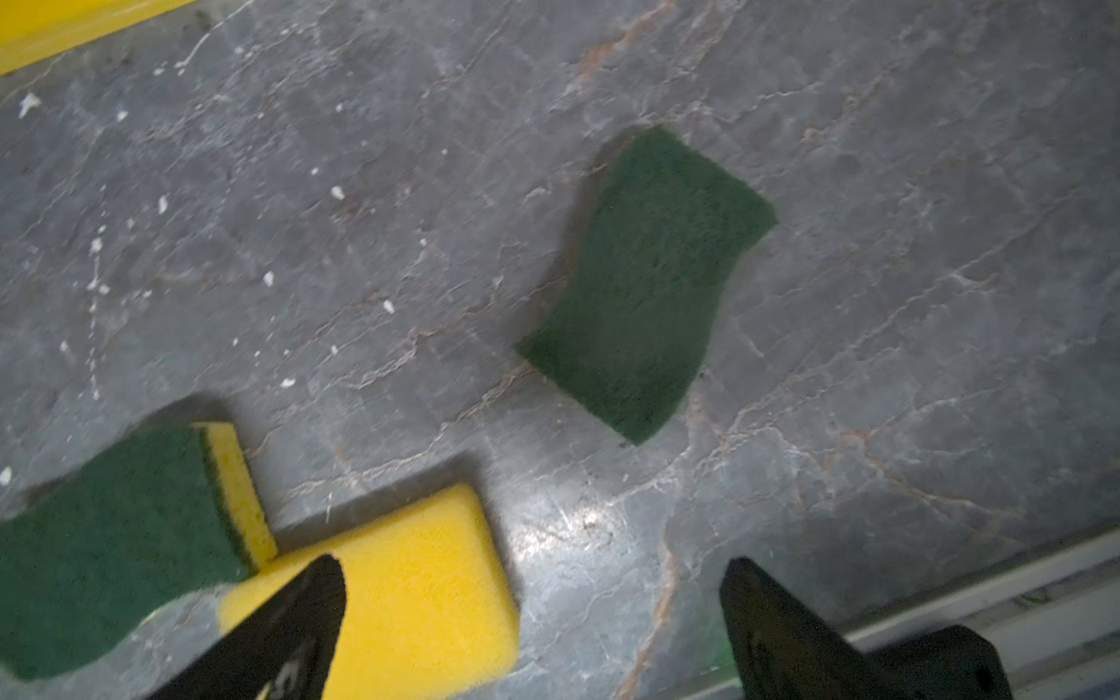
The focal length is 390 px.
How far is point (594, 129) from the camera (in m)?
0.188
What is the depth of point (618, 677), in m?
0.186
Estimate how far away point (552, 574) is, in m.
0.187
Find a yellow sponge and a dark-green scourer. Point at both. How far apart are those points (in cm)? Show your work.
Yellow sponge: at (429, 623), depth ≈ 16.4 cm
Dark-green scourer: at (620, 341), depth ≈ 16.7 cm
Offset across the image ≈ 13.6 cm
Depth offset = 16.7 − 16.4 = 0.3 cm
Straight-line distance = √(offset across the image² + depth offset²) = √(13.6² + 0.3²) = 13.6 cm
